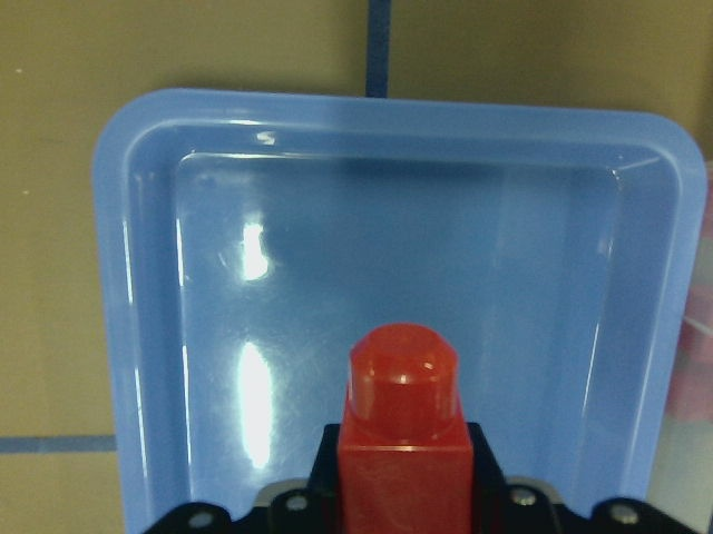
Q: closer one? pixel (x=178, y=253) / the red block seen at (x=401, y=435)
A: the red block seen at (x=401, y=435)
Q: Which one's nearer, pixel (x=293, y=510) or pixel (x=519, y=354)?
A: pixel (x=293, y=510)
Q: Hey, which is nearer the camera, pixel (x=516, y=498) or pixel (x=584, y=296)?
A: pixel (x=516, y=498)
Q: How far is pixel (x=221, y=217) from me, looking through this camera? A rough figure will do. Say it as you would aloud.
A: twenty-five centimetres
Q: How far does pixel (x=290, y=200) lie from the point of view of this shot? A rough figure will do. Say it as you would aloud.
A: twenty-five centimetres
